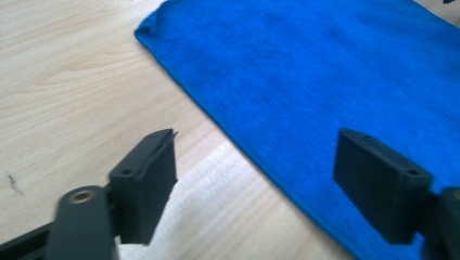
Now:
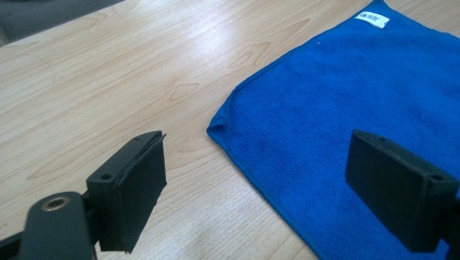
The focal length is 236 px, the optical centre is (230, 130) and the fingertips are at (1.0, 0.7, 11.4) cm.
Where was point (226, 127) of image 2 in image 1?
[152, 29]
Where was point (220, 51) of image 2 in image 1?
out of view
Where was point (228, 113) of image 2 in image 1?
[156, 19]
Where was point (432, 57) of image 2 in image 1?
out of view
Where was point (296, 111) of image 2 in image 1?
[226, 25]
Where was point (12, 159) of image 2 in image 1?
out of view
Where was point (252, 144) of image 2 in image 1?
[179, 49]
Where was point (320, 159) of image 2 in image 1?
[242, 64]
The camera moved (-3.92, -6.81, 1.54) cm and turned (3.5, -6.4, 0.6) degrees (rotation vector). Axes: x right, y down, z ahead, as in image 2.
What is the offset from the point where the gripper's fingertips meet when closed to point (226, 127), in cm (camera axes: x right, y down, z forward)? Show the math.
In image 1: (152, 29)
Lens distortion: small
Corrected for the turn = (152, 29) rotated by (-3.5, 6.4, -0.6) degrees = (181, 49)
Shift in y = 49 - 127 = -78 px
Pixels from centre = 49 - 130 = -81 px
Depth = (focal length · move down - pixels from centre · move ahead) / shift = (236 · (-6.81) - (-81) · 1.54) / (-78) = (-1607.16 - (-124.74)) / (-78) = -1482.42 / (-78) = 19.0 cm
Right of the camera = (x - centre x) · depth / focal length = (226 - 230) · 19.0 / 236 = -0.3 cm
Down from the camera = (y - centre y) · depth / focal length = (127 - 130) · 19.0 / 236 = -0.2 cm
Offset = (right, down, depth) - fingertips = (-0.3, -0.2, 19.0) - (1.0, 0.7, 11.4) = (-1.3, -0.9, 7.6) cm
Between the fingers? no
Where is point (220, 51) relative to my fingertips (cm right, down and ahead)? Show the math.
In image 1: out of view, so can't triangulate
Depth ≈ 25.9 cm
Right of the camera = (x - centre x) · depth / focal length = (220 - 230) · 25.9 / 236 = -1.1 cm
Down from the camera = (y - centre y) · depth / focal length = (51 - 130) · 25.9 / 236 = -8.7 cm
Offset = (right, down, depth) - fingertips = (-1.1, -8.7, 25.9) - (1.0, 0.7, 11.4) = (-2.1, -9.4, 14.5) cm
Between the fingers? no
